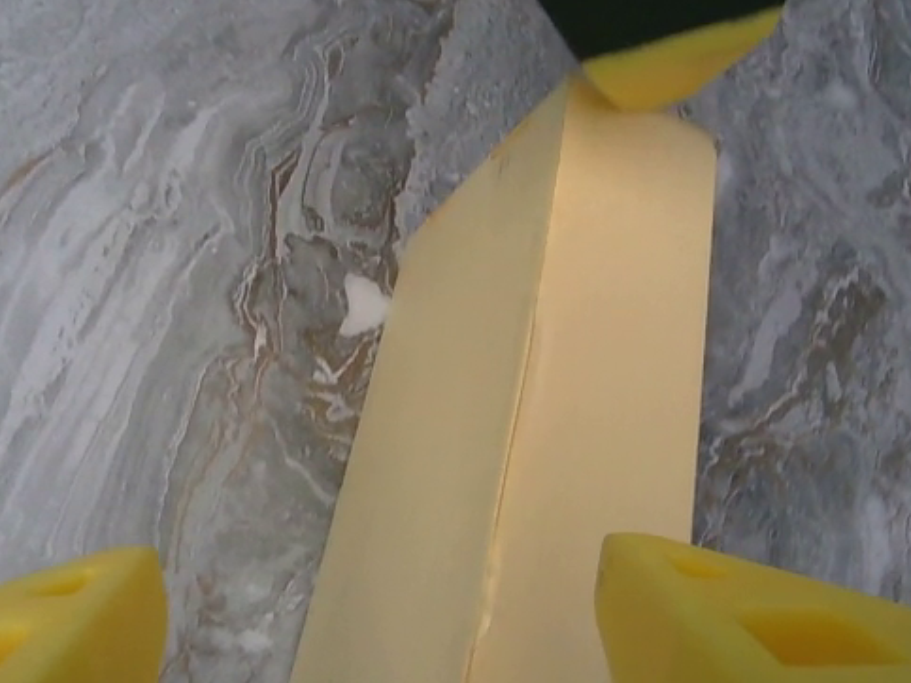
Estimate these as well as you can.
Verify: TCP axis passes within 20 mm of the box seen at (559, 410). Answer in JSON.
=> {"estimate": false}
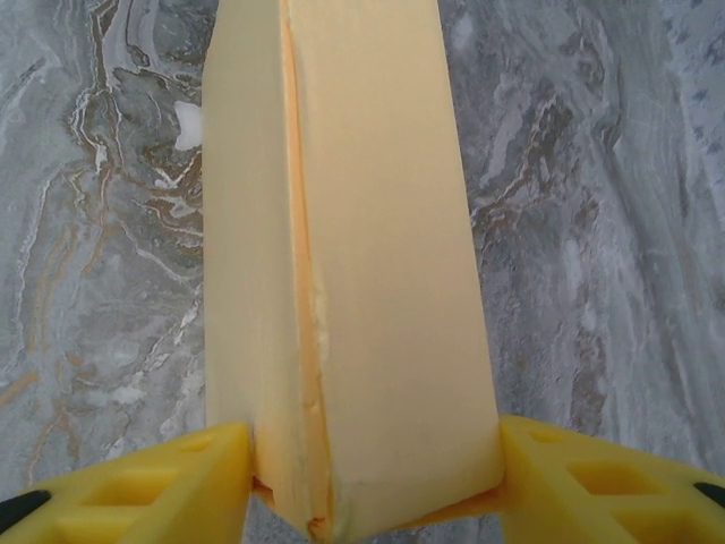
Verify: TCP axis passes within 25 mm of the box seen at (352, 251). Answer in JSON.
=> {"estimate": false}
